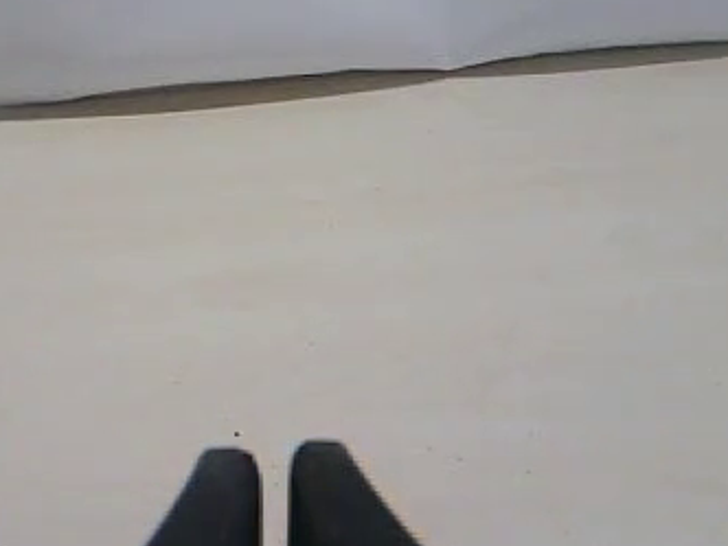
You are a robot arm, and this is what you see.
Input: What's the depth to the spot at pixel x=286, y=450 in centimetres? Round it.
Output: 41
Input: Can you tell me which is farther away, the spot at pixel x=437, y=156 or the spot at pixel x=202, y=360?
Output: spot at pixel x=437, y=156
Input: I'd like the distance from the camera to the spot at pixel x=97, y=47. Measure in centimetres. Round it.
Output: 63
